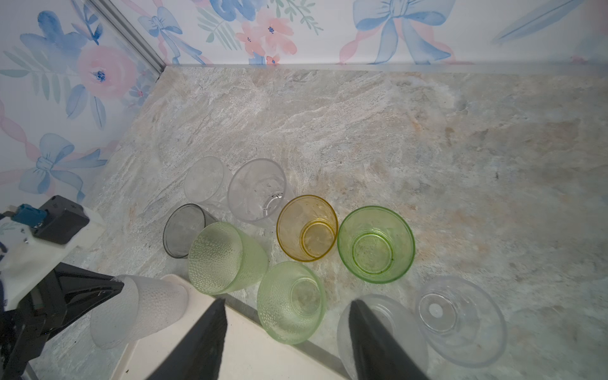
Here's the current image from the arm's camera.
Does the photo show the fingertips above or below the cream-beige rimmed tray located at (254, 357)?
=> above
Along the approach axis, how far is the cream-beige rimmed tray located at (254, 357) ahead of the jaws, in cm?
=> 9.9
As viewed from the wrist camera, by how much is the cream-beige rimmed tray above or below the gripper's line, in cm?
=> 22.7 down
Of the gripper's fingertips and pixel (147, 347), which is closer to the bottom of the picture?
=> pixel (147, 347)
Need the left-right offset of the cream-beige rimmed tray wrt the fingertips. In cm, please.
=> 4.3 to the left
